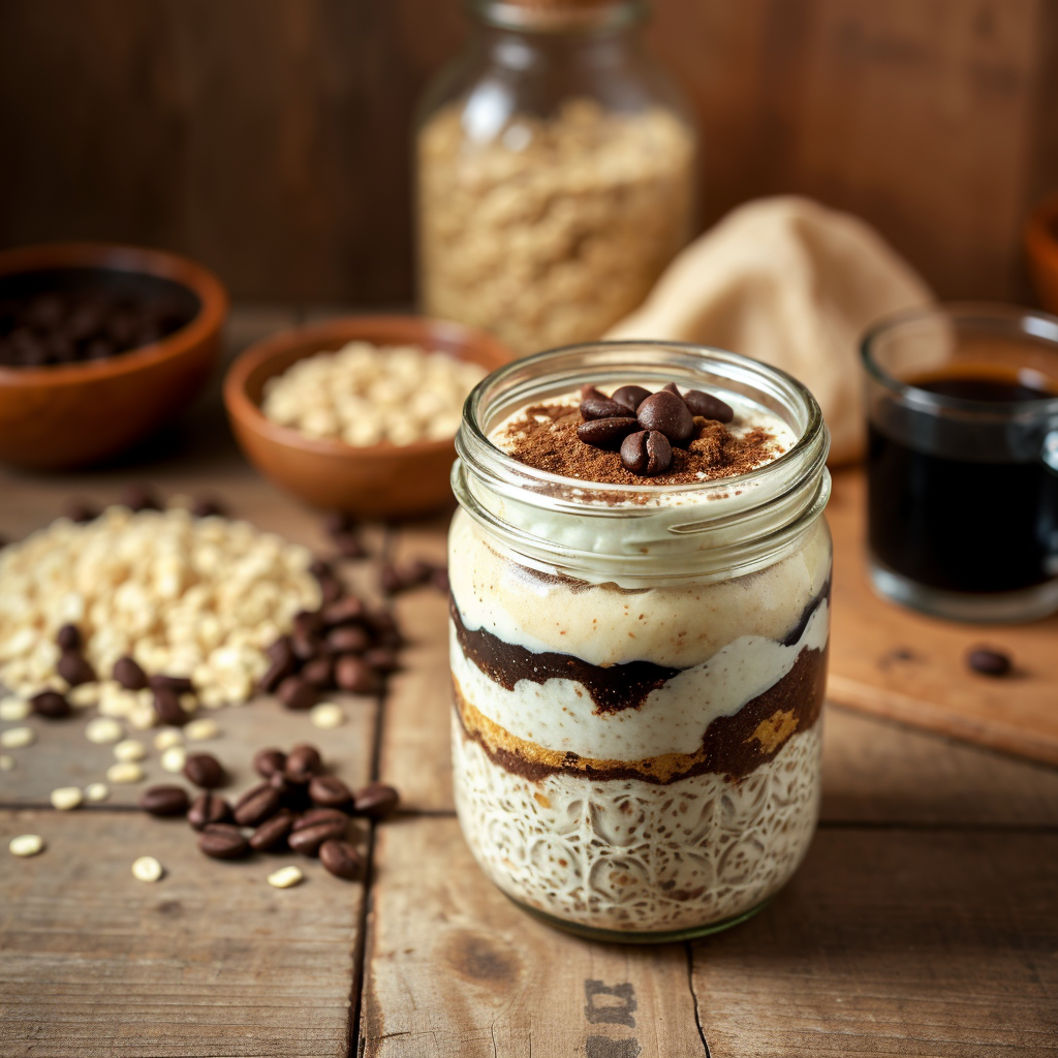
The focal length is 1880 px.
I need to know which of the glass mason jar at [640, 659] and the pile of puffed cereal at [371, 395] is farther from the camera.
the pile of puffed cereal
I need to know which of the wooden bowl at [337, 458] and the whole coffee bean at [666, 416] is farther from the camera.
the wooden bowl
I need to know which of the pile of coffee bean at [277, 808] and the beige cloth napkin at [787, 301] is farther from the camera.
the beige cloth napkin
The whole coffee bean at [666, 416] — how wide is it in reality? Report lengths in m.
0.009 m
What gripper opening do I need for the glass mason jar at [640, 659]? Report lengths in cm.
8.3 cm
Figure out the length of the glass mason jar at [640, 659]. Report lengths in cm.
13.3 cm
